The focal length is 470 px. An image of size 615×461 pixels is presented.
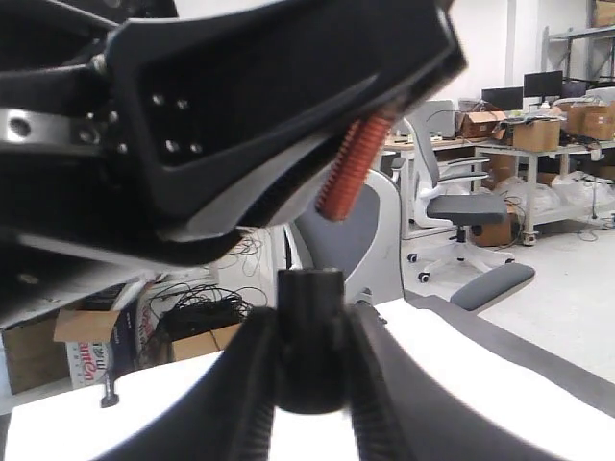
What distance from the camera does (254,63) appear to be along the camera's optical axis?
111 millimetres

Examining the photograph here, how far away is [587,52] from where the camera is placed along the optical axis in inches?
233.17

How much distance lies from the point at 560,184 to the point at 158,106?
3891mm

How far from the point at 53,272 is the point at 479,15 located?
616.5 cm

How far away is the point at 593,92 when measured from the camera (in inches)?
195.95

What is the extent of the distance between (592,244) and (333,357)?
3.69 meters

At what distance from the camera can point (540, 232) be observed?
139.13 inches

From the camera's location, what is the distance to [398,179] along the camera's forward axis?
3315mm

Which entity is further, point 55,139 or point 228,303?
point 228,303

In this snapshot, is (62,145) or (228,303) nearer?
(62,145)

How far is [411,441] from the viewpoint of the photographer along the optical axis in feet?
0.21

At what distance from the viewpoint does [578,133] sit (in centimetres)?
336.7

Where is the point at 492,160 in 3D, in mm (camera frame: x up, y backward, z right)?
(347, -3471, 1353)

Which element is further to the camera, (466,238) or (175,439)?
(466,238)

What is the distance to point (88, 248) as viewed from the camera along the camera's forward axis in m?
0.12

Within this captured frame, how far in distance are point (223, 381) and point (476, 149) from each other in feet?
11.99

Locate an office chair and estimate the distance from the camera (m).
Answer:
(452, 206), 2.793 m

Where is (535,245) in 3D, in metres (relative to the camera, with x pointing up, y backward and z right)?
(-0.259, -3.302, 1.585)

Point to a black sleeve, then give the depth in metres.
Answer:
(309,336), 0.107 metres
